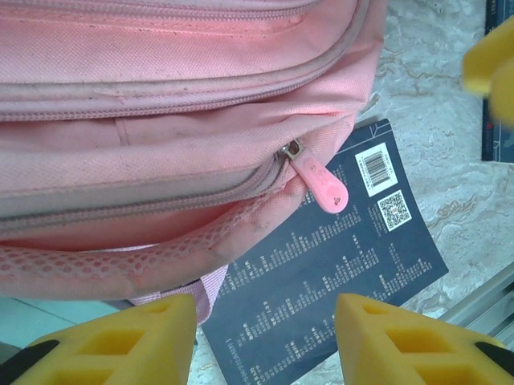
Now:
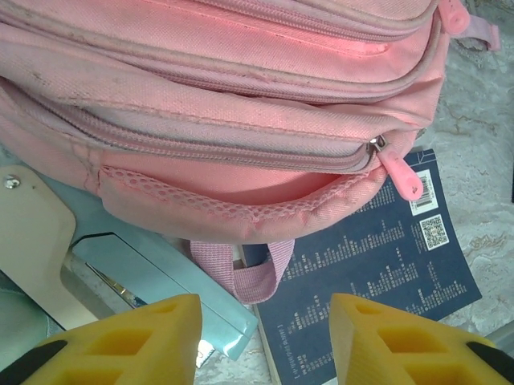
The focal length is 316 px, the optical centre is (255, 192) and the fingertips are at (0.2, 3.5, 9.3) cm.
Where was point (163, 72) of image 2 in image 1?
out of view
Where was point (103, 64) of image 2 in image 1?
out of view
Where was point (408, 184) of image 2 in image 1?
[329, 194]
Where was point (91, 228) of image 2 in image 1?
out of view
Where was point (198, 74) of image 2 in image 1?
[23, 108]
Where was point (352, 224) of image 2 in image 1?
[300, 219]
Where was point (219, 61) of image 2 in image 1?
[46, 86]
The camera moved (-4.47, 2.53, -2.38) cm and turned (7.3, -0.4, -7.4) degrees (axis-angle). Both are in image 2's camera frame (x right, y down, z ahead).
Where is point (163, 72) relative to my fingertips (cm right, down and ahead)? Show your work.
Match in image 1: out of view, so can't triangulate
Depth by eye ≈ 11.4 cm
Right of the camera = (x - centre x) × depth / focal length = (163 - 255) × 11.4 / 316 = -3.3 cm
Down from the camera = (y - centre y) × depth / focal length = (72 - 192) × 11.4 / 316 = -4.3 cm
Offset = (right, down, depth) - fingertips = (-3.3, -4.3, 11.4) - (0.2, 3.5, 9.3) = (-3.5, -7.8, 2.1) cm
Would closing now pinch that exact spot? no
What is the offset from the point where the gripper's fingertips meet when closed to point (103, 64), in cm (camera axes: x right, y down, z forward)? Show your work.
Match in image 1: out of view, so can't triangulate
Depth by eye ≈ 10.4 cm
Right of the camera = (x - centre x) × depth / focal length = (103 - 255) × 10.4 / 316 = -5.0 cm
Down from the camera = (y - centre y) × depth / focal length = (64 - 192) × 10.4 / 316 = -4.2 cm
Offset = (right, down, depth) - fingertips = (-5.0, -4.2, 10.4) - (0.2, 3.5, 9.3) = (-5.2, -7.7, 1.1) cm
Would closing now pinch that exact spot? no
